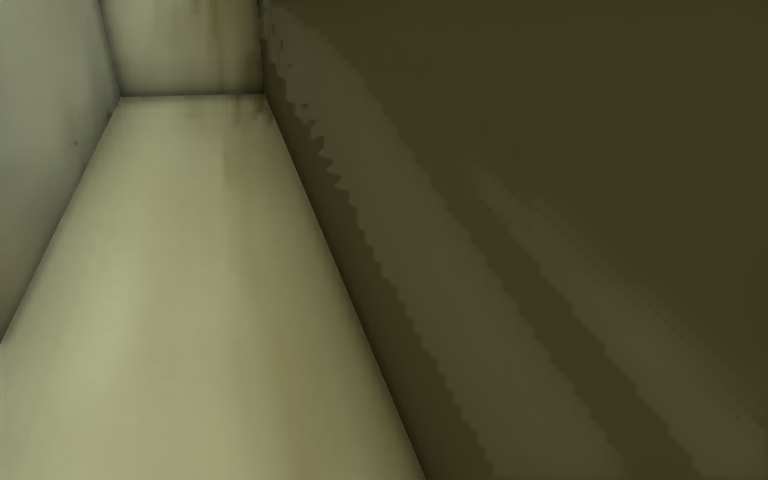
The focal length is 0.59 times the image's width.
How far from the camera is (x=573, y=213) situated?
0.077 metres

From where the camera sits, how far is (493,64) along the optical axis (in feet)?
0.308

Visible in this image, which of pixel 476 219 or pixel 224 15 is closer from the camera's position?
pixel 476 219

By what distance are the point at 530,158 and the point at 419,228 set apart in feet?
0.196

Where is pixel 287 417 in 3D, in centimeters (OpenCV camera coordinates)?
(-3.8, 7.1, 18.3)

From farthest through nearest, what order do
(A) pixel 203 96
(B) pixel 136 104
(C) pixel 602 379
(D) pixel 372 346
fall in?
(A) pixel 203 96 > (B) pixel 136 104 > (D) pixel 372 346 > (C) pixel 602 379

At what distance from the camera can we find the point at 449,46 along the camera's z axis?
110 mm

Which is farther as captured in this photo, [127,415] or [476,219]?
[127,415]

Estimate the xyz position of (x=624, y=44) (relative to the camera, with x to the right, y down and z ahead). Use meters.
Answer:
(0.033, -0.027, 0.064)

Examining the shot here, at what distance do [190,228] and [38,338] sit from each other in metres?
0.107

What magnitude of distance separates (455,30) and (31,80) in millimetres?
291

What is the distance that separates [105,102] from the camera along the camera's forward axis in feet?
1.483

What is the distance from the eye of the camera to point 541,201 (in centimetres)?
8.5

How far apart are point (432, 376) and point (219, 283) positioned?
0.493ft

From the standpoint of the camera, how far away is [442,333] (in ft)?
0.444

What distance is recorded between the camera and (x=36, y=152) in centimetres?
27.2

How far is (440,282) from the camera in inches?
5.21

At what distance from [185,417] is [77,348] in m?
0.069

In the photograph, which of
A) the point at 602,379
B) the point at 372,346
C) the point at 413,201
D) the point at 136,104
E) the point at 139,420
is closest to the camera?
the point at 602,379

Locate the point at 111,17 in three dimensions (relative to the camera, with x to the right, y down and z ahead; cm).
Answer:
(-28.7, -23.4, 48.5)

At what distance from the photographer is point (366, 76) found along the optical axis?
174 millimetres

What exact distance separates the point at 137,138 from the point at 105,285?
0.745ft

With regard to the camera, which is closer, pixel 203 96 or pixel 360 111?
pixel 360 111
